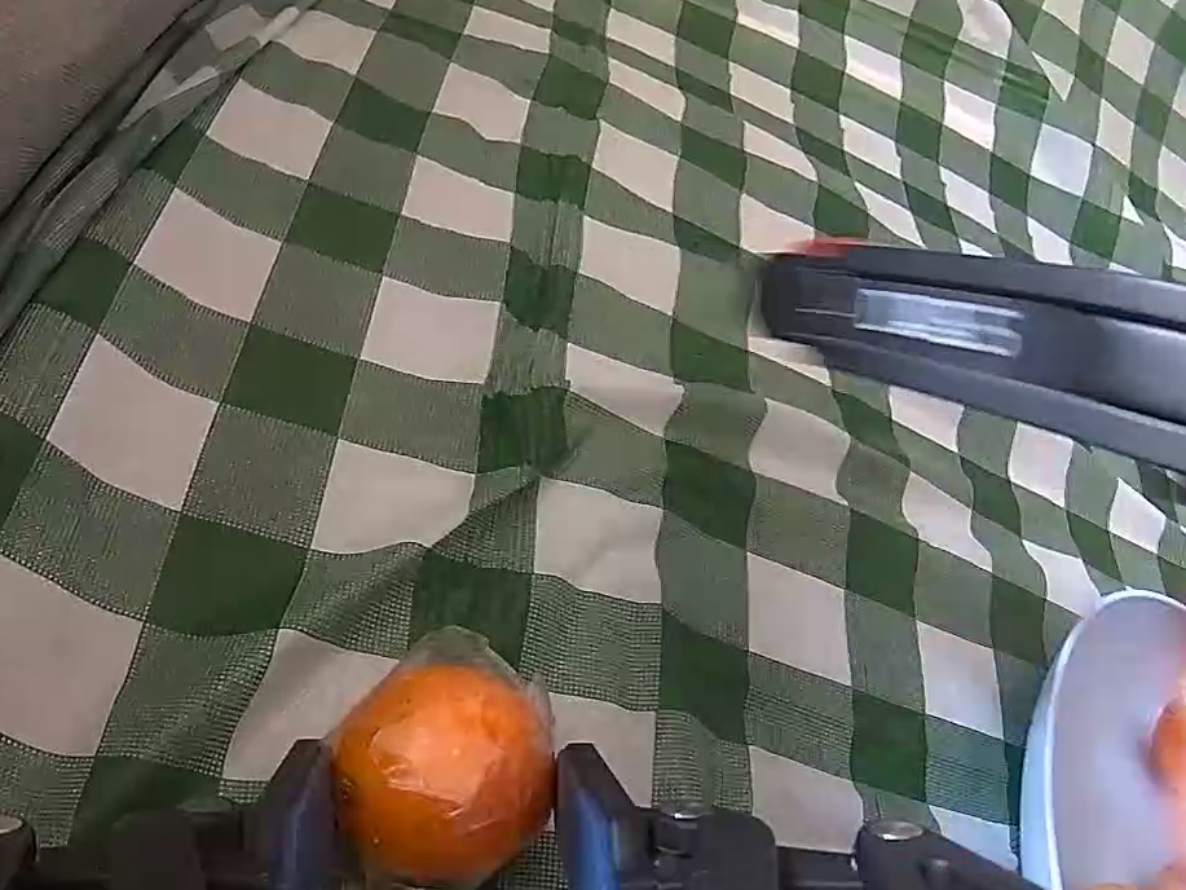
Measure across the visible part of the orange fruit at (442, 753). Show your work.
True size ~ 3.5 cm
Opposite edges: (442, 664), (442, 889)
Size in the image = 889 - 664 = 225 px
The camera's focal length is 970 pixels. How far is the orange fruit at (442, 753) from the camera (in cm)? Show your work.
Depth = focal length * true size / size in the image = 970 * 3.5 / 225 = 15.1 cm
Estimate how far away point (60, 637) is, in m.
0.17
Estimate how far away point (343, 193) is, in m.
0.27
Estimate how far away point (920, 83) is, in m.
0.43
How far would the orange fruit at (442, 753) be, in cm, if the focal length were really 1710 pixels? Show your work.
Depth = focal length * true size / size in the image = 1710 * 3.5 / 225 = 26.6 cm
